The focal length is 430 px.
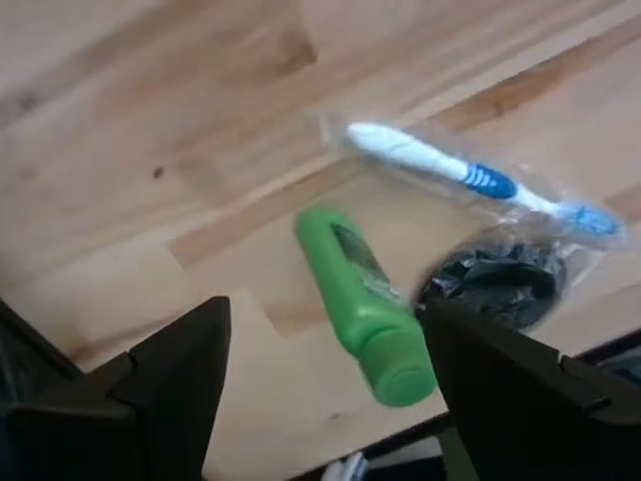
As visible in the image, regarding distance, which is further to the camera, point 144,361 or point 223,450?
point 223,450

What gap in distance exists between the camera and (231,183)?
0.188 metres

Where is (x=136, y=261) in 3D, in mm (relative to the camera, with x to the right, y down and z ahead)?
(-86, 10, 195)

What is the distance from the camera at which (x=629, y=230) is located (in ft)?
0.902

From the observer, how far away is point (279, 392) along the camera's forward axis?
0.270 m

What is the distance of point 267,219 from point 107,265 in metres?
0.077

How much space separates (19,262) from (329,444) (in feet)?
0.783

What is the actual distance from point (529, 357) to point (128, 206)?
0.532 ft

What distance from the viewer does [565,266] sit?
0.258 metres

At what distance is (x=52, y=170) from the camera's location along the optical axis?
16.4 cm

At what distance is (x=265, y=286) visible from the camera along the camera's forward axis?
0.731ft

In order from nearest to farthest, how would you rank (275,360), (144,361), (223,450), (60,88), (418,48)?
(144,361), (60,88), (418,48), (275,360), (223,450)

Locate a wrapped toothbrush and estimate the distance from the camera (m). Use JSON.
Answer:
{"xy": [477, 181], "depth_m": 0.210}

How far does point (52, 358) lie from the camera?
0.659ft

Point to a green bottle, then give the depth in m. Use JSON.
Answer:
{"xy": [357, 299], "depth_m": 0.150}

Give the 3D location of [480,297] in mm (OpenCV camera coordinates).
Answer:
(88, 32, 249)

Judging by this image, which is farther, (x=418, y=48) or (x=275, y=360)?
(x=275, y=360)

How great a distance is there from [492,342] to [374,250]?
14.9 centimetres

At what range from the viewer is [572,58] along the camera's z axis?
0.201m
